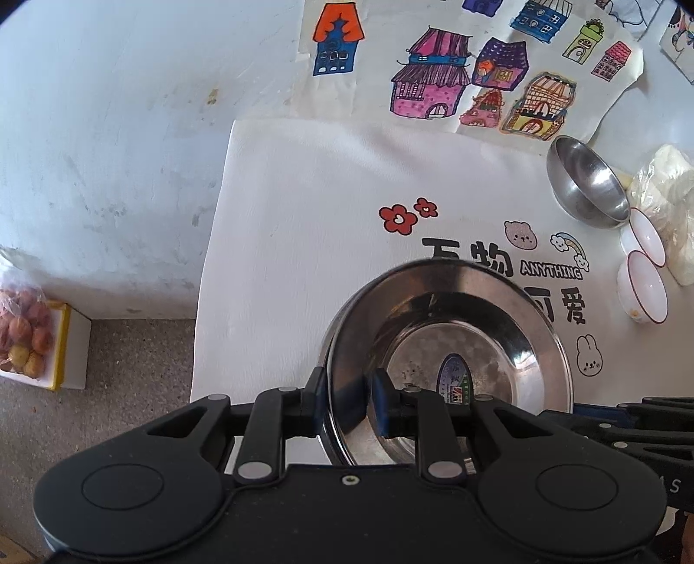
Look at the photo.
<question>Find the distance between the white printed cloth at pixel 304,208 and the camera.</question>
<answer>The white printed cloth at pixel 304,208 sits about 25 cm away.</answer>
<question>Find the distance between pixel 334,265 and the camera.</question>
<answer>Pixel 334,265 sits about 24 cm away.</answer>
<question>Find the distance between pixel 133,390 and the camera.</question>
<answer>Pixel 133,390 sits about 74 cm away.</answer>
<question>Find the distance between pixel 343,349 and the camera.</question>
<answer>Pixel 343,349 sits about 15 cm away.</answer>
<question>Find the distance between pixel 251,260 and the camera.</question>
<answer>Pixel 251,260 sits about 23 cm away.</answer>
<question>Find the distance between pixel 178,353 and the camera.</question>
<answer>Pixel 178,353 sits about 80 cm away.</answer>
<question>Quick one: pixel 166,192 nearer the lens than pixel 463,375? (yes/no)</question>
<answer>no</answer>
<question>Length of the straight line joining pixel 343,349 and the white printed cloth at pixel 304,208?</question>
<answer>They're about 15 cm apart.</answer>
